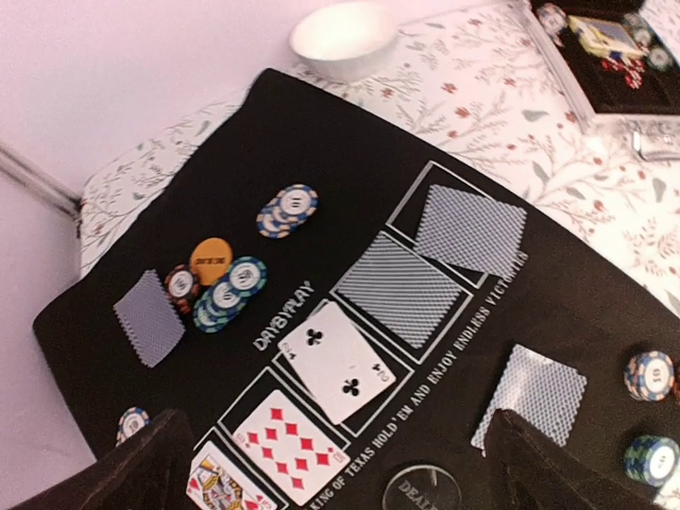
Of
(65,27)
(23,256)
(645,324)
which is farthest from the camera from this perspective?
(23,256)

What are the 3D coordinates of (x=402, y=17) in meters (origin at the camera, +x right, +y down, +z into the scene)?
(0.086, -0.310, 0.410)

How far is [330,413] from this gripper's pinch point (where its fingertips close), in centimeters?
19.1

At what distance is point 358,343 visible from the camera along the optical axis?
0.930 ft

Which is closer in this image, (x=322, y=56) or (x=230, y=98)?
(x=322, y=56)

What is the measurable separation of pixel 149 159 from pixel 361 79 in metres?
0.290

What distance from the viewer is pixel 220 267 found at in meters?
0.334

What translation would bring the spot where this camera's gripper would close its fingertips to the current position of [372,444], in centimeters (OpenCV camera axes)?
(2.7, 9.9, 16.0)

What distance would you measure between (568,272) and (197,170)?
39.4 centimetres

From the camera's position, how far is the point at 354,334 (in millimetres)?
287

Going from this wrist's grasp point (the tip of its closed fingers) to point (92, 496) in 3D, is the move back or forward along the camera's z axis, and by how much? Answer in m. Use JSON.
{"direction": "back", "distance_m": 0.046}

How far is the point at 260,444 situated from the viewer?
26.7 cm

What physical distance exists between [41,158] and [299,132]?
375 millimetres

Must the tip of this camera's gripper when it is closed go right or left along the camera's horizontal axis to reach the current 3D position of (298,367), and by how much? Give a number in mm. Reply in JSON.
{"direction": "left", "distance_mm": 33}

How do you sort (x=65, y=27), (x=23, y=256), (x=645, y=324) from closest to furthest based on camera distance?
(x=645, y=324) < (x=65, y=27) < (x=23, y=256)

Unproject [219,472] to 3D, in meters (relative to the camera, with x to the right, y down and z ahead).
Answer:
(-0.103, 0.194, 0.265)

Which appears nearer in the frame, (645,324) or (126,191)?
(645,324)

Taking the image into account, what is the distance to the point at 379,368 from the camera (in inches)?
10.70

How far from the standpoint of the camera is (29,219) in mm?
379

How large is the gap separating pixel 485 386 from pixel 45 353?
46.5 centimetres

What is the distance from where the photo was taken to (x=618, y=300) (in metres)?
0.244

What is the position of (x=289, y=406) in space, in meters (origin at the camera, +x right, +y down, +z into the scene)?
(-0.039, 0.127, 0.276)

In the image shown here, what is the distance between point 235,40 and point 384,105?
19.5cm

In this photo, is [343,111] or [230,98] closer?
[343,111]

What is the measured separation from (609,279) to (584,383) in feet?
0.298

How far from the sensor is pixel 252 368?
0.975 ft

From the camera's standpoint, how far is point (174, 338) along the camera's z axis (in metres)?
0.314
